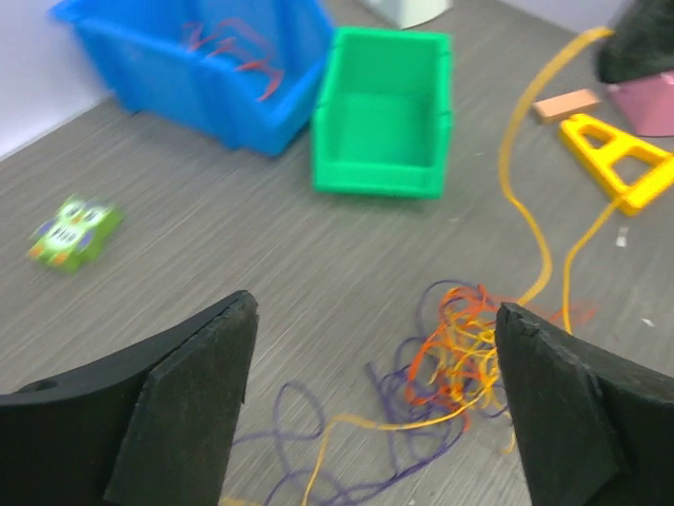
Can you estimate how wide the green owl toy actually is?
5.4 centimetres

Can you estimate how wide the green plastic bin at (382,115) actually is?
12.3 centimetres

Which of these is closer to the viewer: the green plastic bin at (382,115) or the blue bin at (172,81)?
The blue bin

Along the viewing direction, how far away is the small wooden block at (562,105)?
52.3 centimetres

